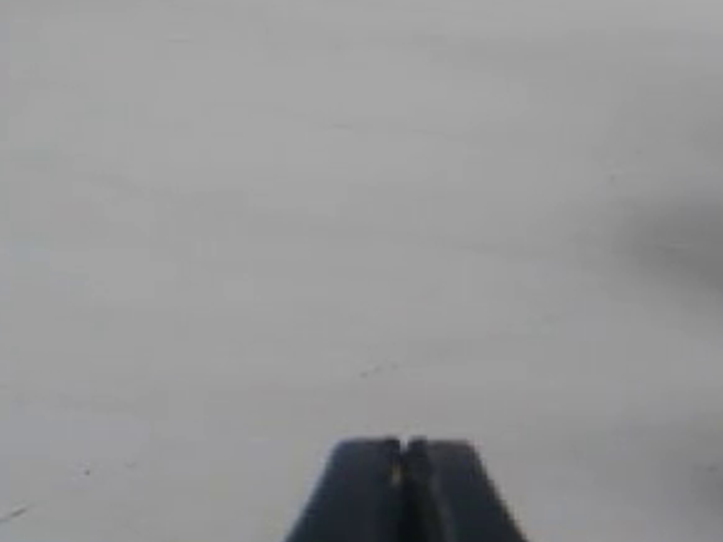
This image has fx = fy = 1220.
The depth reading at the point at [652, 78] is 0.543 m.
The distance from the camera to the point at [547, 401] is 0.379 m.
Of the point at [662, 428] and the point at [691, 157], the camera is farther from the point at [691, 157].
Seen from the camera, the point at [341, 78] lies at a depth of 0.528 m.
